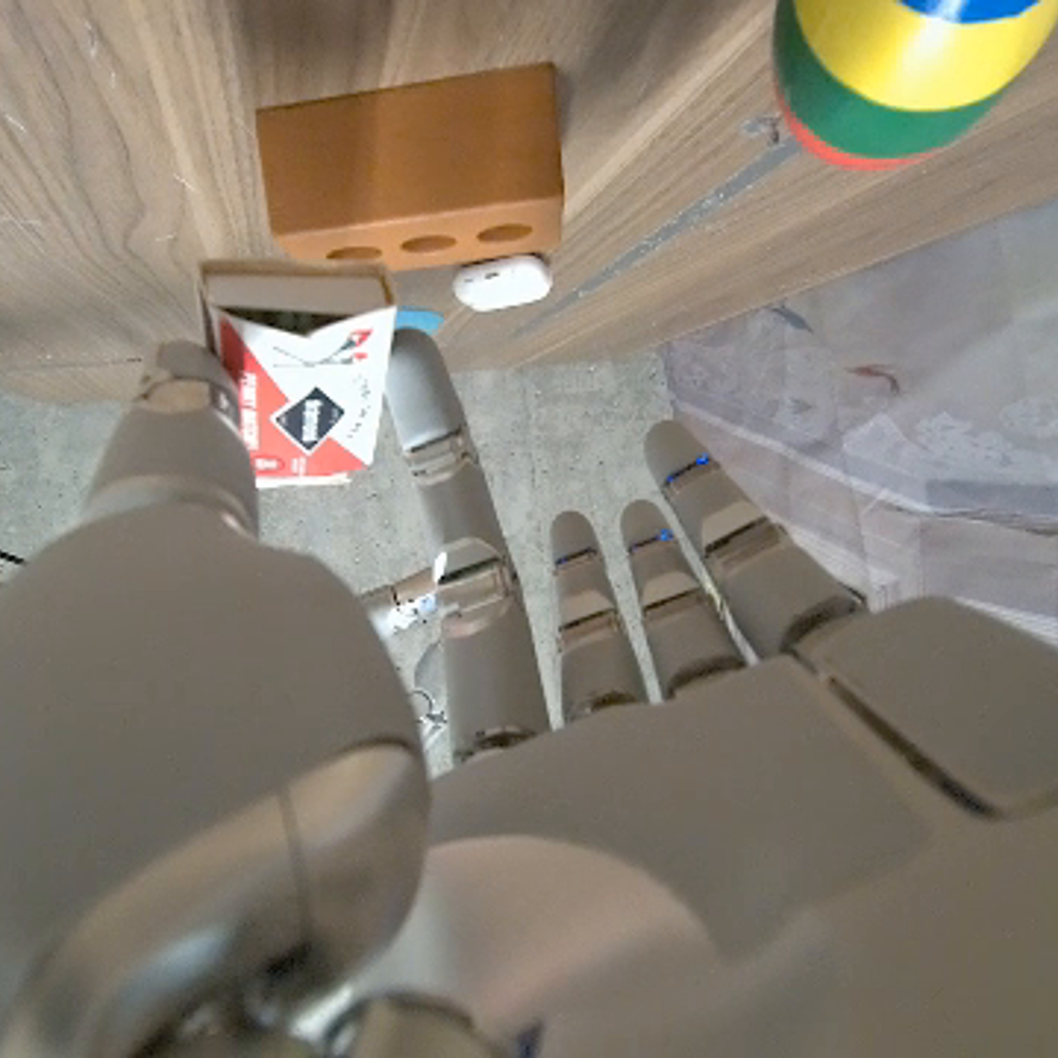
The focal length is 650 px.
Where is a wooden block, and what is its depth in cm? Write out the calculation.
Pixel: (412, 171)
Endpoints: (268, 196), (559, 155)
Size in the image = sqrt((559 - 268)**2 + (196 - 155)**2) = 294 px
Physical size ~ 9.7 cm
Depth = focal length * physical size / size in the image = 650 * 9.7 / 294 = 21.4 cm
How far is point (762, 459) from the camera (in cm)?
71.2
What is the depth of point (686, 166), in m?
0.30
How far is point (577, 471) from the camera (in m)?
0.95
